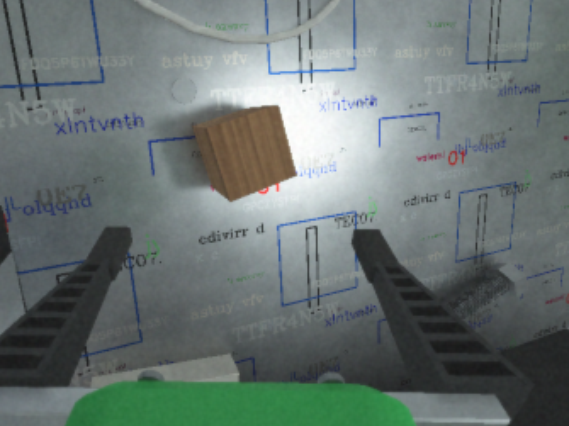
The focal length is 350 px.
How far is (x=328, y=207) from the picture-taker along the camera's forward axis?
1.066ft

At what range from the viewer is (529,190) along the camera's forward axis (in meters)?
0.43

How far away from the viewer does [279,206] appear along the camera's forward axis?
30.3 centimetres

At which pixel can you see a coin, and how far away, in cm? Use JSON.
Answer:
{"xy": [184, 90], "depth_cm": 24.3}

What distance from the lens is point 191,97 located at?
24.6cm

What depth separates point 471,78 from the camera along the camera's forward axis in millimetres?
357

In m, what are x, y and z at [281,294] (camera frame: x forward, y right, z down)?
(0.326, -0.007, 0.070)

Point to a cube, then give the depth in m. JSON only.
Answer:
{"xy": [245, 151], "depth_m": 0.225}

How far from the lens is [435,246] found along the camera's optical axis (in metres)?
0.39

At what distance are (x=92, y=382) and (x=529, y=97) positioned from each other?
48.6 centimetres

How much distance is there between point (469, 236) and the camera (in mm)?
410

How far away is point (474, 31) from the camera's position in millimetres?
345

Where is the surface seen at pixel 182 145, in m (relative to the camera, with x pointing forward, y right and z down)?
(0.254, -0.078, -0.052)

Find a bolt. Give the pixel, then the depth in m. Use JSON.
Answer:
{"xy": [490, 289], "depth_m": 0.411}
